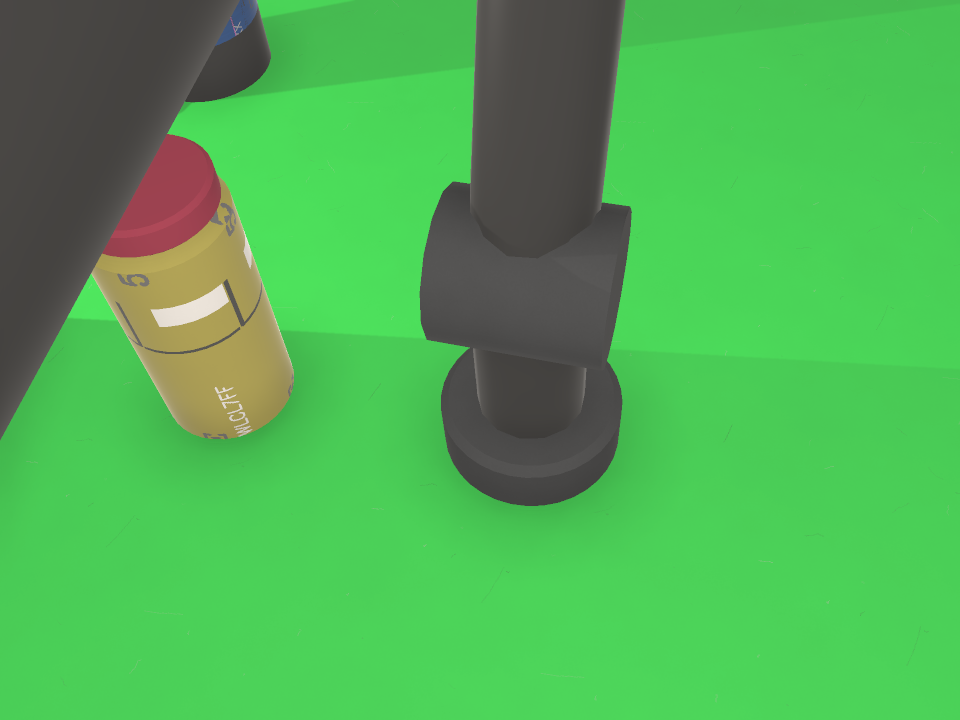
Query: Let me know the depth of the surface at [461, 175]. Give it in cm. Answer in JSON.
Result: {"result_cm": 59.4}
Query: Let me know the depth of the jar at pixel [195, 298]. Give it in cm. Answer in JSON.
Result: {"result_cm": 39.7}
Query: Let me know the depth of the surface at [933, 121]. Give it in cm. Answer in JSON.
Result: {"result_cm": 60.1}
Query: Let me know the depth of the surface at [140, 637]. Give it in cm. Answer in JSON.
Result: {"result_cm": 42.4}
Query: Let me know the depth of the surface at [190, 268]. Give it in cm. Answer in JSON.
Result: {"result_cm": 38.5}
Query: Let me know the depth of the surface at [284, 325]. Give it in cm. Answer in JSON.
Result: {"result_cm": 52.8}
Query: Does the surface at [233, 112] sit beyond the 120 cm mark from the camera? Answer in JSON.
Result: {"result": false}
